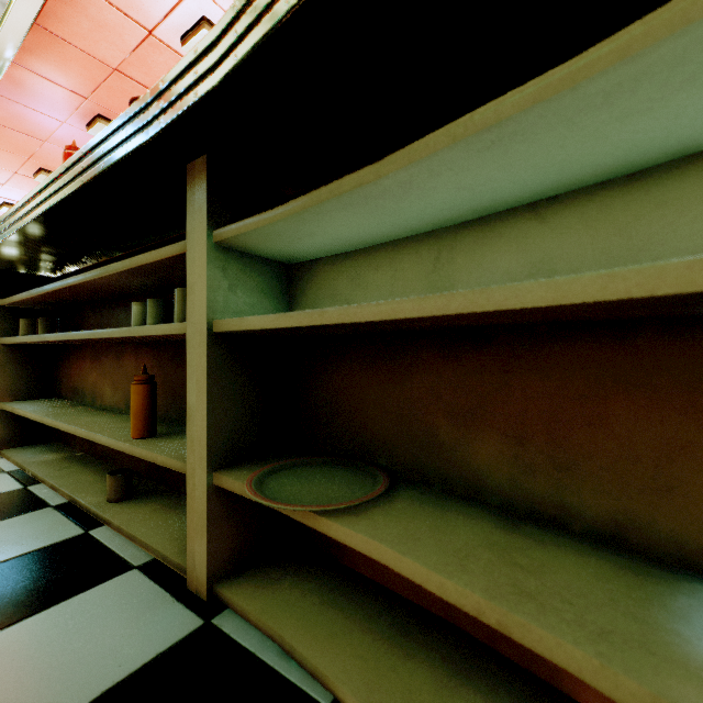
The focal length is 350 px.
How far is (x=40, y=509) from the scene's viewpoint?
4.30 feet

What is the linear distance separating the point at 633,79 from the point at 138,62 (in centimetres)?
434

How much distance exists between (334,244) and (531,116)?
520mm

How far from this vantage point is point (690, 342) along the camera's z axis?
0.46m

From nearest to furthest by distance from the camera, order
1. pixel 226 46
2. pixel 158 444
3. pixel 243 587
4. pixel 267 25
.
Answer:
pixel 267 25, pixel 226 46, pixel 243 587, pixel 158 444

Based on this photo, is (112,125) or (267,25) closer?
(267,25)

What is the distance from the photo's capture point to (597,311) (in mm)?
397

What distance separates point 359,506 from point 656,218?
65cm

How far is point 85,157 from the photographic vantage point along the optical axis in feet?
3.22

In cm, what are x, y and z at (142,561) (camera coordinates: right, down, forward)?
(-58, 59, 98)

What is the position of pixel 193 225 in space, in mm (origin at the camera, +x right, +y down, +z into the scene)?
(-383, -306, 855)

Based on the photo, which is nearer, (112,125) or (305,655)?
(305,655)

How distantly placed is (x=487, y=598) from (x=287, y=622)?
502 mm

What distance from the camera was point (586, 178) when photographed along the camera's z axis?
20.7 inches

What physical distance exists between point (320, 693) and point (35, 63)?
5034 millimetres

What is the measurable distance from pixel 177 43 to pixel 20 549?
381 cm

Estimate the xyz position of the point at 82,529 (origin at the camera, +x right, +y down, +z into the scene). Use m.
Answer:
(-0.88, 0.59, 1.16)

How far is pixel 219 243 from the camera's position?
0.84m

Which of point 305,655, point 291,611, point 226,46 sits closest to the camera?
point 226,46

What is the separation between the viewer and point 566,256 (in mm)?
570

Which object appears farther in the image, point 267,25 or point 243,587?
point 243,587

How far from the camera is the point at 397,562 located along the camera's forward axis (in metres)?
0.50

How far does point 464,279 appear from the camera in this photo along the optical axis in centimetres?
70
